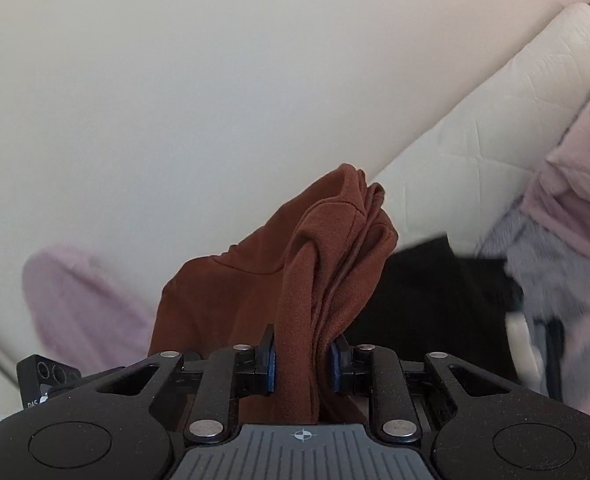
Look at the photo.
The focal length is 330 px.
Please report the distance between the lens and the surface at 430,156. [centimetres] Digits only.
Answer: 63.3
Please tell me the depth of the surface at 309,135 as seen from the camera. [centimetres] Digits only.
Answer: 75.2
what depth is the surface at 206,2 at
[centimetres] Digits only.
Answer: 61.1
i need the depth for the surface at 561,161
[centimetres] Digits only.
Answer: 39.8
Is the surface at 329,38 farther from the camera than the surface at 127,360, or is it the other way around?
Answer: surface at 127,360
